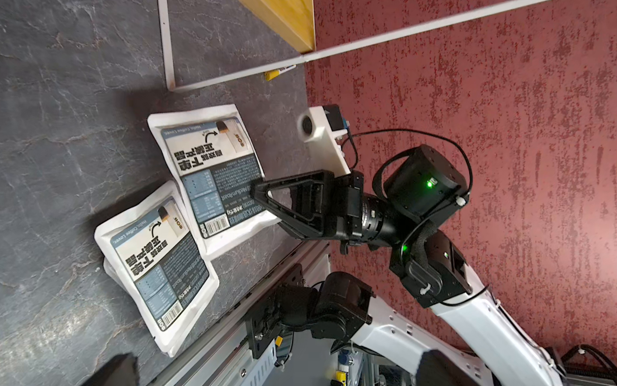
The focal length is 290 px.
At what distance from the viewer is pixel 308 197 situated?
0.311m

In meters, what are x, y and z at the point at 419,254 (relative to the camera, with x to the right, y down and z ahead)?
(0.121, 0.065, 0.344)

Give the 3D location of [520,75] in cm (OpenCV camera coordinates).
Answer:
(39.8, -20.9, 61.4)

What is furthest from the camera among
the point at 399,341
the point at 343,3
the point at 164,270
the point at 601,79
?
the point at 343,3

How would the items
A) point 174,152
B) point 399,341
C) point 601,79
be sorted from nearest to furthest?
point 174,152 → point 399,341 → point 601,79

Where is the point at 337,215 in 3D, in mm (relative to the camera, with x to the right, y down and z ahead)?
(27, 21, 299)

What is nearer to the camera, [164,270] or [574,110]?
[164,270]

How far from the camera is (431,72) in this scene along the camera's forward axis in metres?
0.660

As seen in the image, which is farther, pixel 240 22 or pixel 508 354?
pixel 240 22

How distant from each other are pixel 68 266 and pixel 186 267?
102 mm

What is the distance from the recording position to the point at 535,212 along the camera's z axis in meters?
0.643

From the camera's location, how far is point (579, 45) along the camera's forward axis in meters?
0.581

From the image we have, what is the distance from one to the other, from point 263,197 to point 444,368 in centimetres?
21.7

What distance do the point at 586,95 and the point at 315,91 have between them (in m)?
0.509

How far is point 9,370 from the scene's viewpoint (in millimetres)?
166

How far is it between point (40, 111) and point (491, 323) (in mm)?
478

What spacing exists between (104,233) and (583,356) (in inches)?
34.98

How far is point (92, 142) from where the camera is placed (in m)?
0.223

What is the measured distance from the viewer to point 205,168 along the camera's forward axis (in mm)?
253

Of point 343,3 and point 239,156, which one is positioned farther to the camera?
point 343,3

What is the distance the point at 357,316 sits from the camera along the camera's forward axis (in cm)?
41.8

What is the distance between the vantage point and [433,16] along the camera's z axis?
2.107ft

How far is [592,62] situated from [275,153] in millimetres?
576
